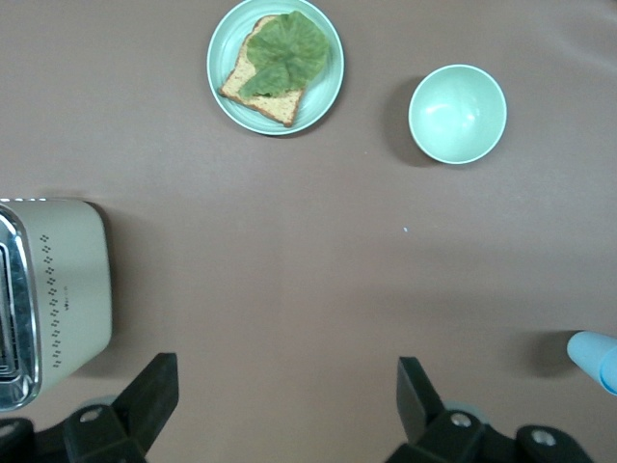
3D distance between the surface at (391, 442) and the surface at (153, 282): 47.6 centimeters
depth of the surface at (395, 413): 61.8 centimeters
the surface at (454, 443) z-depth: 9.7 centimeters
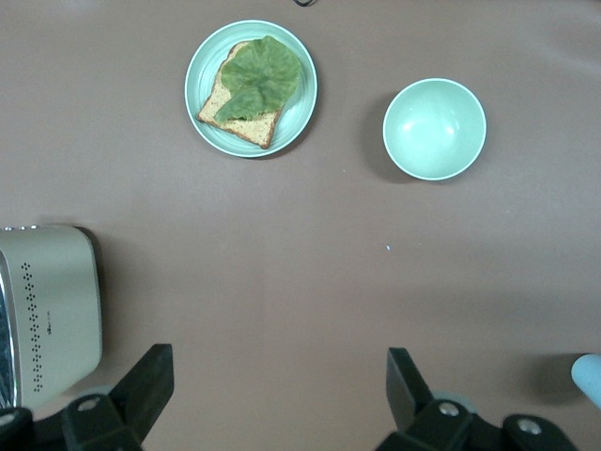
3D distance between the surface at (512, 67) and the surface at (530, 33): 5.1 centimeters
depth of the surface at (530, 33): 51.4 centimeters
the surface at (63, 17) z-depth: 57.9 centimeters
